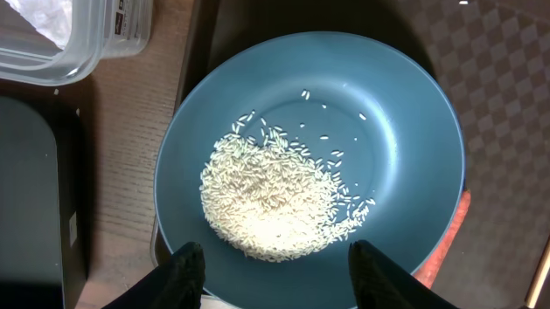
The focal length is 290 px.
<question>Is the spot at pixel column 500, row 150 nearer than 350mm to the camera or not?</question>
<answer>yes</answer>
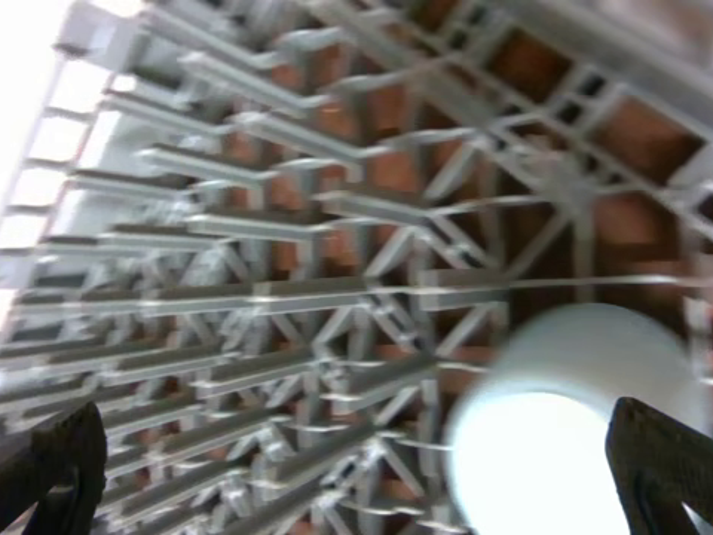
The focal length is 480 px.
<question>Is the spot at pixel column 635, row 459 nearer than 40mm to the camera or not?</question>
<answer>no</answer>
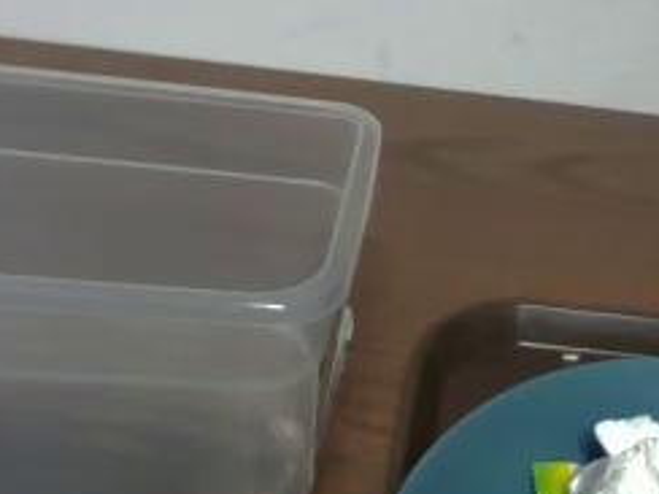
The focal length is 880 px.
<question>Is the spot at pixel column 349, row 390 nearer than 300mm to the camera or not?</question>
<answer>no</answer>
